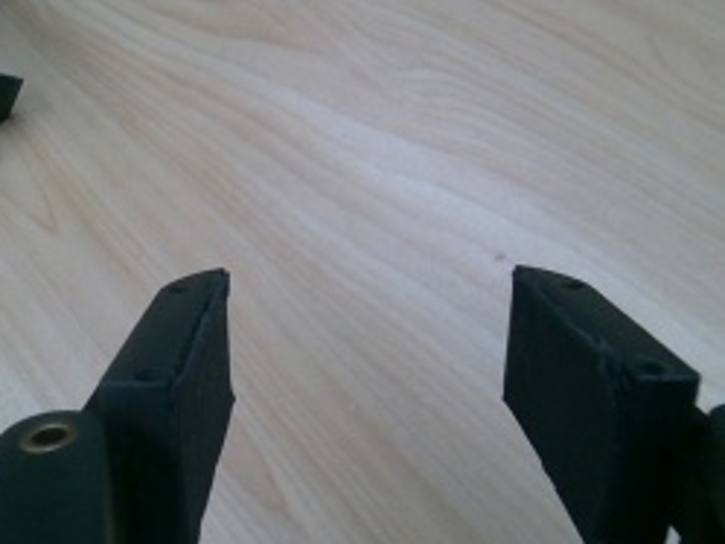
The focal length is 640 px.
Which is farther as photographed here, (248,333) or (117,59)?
(117,59)

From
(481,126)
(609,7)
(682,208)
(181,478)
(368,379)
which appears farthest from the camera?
(609,7)

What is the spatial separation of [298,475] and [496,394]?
6.8cm

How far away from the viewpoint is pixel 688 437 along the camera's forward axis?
7.2cm

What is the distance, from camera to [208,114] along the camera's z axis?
0.265 meters

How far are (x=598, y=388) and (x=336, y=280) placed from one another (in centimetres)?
15.6

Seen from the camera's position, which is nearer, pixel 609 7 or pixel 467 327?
pixel 467 327

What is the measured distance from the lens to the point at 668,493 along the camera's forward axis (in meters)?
0.075

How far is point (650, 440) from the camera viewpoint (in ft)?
0.239

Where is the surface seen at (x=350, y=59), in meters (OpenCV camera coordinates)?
(-0.005, -0.092, 0.274)

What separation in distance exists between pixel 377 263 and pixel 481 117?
0.252 ft

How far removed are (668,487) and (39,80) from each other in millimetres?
298

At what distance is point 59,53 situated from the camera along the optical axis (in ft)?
0.945

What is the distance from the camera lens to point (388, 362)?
213mm

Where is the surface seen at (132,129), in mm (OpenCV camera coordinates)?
(-98, -61, 264)

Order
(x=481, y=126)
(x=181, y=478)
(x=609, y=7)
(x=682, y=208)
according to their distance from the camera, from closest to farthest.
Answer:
(x=181, y=478)
(x=682, y=208)
(x=481, y=126)
(x=609, y=7)

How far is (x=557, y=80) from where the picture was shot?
0.262 meters

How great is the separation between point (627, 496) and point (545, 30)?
242 mm

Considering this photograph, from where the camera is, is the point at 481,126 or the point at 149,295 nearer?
the point at 149,295

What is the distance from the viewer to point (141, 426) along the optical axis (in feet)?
0.223

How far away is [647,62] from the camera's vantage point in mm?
263

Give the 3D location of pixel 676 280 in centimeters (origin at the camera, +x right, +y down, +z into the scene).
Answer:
(10.6, 0.3, 22.1)

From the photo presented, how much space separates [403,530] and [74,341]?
131mm
